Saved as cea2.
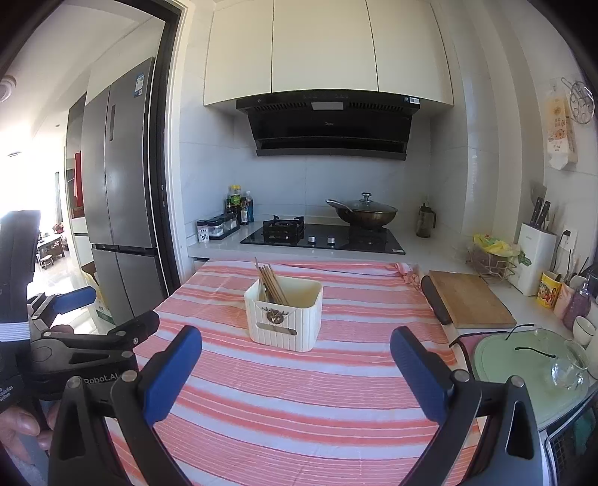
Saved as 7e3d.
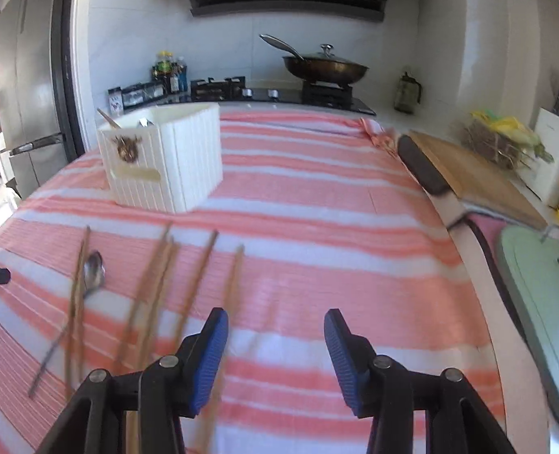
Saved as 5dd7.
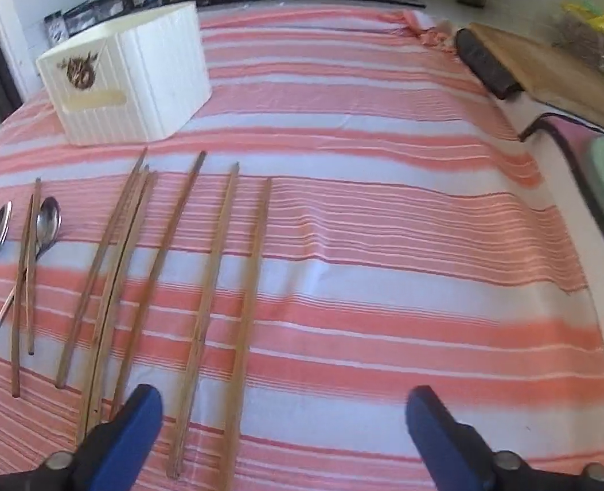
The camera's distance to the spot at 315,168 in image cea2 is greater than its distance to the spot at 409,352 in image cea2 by 123 cm.
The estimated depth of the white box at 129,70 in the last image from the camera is 26 cm.
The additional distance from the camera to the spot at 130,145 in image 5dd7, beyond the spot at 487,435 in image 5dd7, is 19 cm.
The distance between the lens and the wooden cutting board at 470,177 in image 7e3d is 30 cm.
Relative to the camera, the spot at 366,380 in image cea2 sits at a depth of 41 cm.
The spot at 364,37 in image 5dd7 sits 55 cm from the camera.
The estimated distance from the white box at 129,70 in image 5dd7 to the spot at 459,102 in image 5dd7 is 34 cm.
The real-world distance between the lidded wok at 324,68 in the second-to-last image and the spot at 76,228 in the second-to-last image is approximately 80 cm.
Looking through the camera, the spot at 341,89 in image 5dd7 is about 38 cm away.
